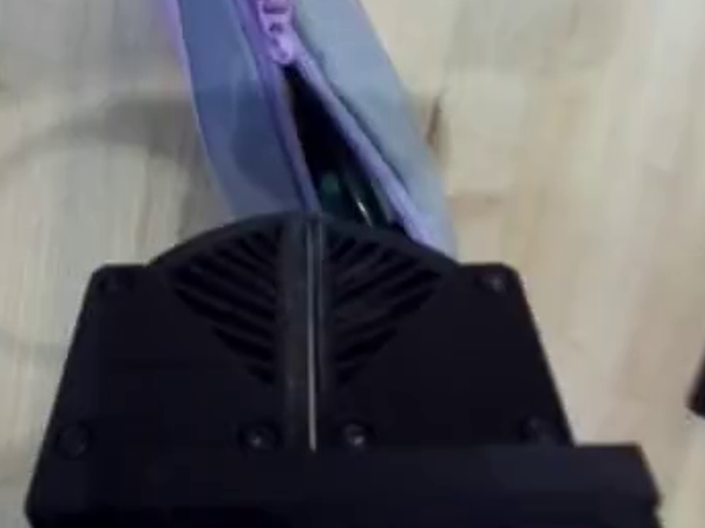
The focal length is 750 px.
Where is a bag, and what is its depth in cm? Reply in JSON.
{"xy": [314, 144], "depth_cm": 28.0}
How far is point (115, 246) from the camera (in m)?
0.369
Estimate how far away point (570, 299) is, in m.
0.397
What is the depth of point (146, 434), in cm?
12.9
